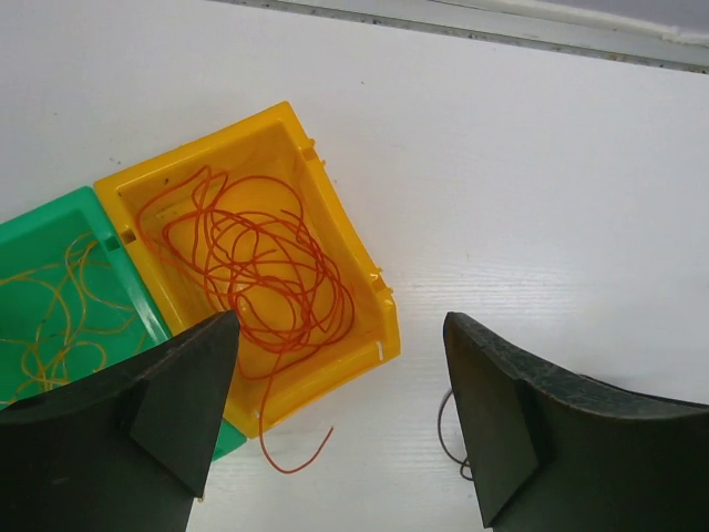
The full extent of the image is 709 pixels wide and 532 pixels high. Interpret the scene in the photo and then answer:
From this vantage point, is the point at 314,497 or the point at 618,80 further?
the point at 618,80

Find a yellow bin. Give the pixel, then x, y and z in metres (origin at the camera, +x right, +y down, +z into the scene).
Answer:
(355,249), at (-0.002, -0.013, 0.259)

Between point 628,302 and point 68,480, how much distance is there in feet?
1.383

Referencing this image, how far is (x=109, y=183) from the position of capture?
0.766 feet

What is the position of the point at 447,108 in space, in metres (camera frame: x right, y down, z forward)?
(0.074, -0.135, 0.356)

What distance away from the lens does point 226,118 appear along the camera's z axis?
0.324m

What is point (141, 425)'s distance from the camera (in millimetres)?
83

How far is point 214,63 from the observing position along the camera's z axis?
324 mm

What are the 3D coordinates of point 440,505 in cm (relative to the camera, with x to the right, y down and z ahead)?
(6.5, 18.3, 33.8)

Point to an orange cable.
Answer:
(255,266)

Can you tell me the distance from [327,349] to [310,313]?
0.098 ft

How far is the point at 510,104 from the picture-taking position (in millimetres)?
367

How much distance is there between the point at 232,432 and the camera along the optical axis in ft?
0.892

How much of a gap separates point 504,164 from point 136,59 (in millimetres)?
297

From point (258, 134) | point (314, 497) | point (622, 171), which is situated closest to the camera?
point (258, 134)

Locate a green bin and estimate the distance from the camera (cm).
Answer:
(67, 216), 23.2 cm

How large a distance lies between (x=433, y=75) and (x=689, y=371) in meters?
0.345

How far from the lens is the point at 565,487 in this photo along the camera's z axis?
6.6cm

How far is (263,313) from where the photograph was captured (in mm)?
318

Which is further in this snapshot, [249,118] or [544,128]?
[544,128]
